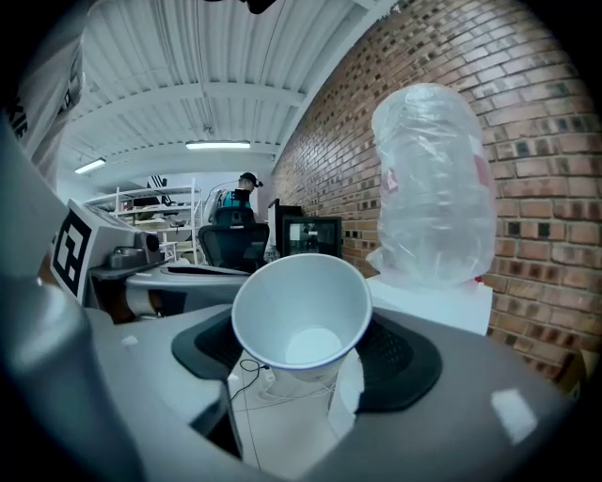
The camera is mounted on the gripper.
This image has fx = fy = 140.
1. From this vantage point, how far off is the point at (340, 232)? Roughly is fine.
0.80 m
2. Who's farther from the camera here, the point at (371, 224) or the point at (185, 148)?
The point at (185, 148)
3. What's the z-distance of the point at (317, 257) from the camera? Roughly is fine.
0.09 m
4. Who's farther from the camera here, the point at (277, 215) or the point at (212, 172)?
The point at (212, 172)
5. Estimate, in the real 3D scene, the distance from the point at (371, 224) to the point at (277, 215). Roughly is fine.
0.73 m
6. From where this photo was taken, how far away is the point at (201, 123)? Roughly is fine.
1.75 m
